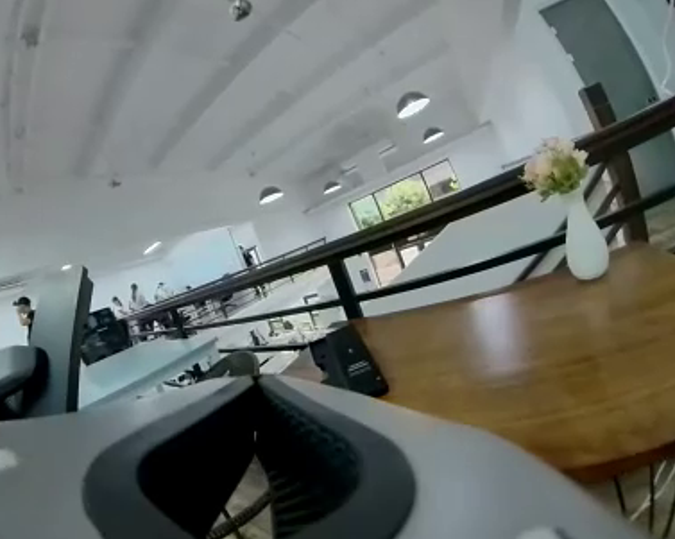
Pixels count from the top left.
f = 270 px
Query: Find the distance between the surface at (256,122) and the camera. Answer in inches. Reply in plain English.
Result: In camera coordinates, the surface at (256,122) has a depth of 177.8 inches.
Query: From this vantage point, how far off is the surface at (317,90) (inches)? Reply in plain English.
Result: In camera coordinates, the surface at (317,90) has a depth of 168.5 inches.
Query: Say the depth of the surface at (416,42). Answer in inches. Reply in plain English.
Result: From where the picture was taken, the surface at (416,42) is about 144.9 inches away.
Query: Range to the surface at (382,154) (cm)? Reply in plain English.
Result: Relative to the camera, the surface at (382,154) sits at a depth of 620.6 centimeters.
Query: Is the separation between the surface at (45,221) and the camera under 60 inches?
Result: No.
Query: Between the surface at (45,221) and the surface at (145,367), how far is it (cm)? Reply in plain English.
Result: As the crow flies, the surface at (145,367) to the surface at (45,221) is 431.0 centimeters.
